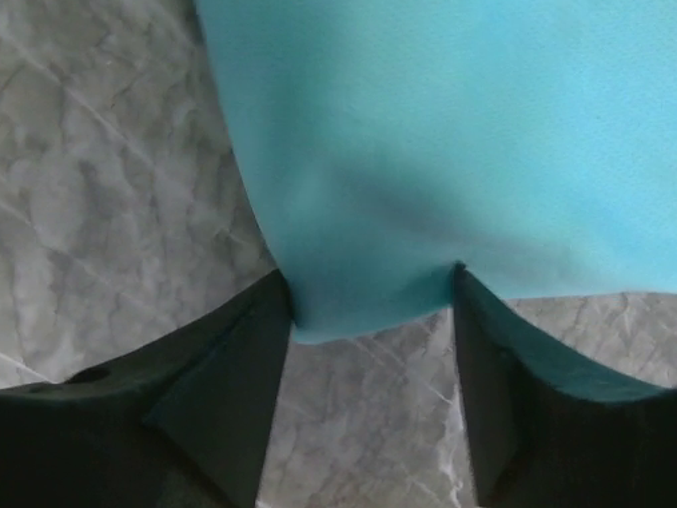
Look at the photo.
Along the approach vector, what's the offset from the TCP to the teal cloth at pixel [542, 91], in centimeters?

About 2.3 centimeters.

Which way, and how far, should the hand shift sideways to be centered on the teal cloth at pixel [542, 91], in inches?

Right: 1.7 inches.

